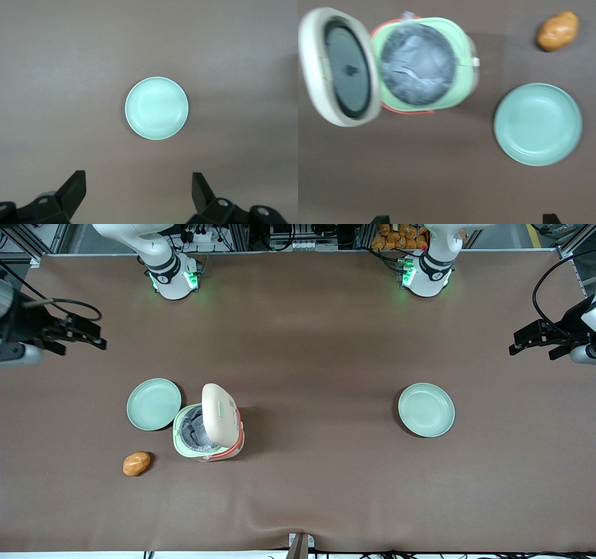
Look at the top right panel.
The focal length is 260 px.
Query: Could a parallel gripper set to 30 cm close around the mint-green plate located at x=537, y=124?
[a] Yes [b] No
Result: a
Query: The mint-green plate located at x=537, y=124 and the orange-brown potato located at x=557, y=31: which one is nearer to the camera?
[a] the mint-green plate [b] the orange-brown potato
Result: b
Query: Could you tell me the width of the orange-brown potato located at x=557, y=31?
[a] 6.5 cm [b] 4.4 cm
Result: a
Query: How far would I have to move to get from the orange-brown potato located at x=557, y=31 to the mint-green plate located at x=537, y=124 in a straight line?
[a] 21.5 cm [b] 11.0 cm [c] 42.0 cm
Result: a
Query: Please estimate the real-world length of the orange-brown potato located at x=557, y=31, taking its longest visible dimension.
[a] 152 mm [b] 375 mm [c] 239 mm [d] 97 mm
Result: d
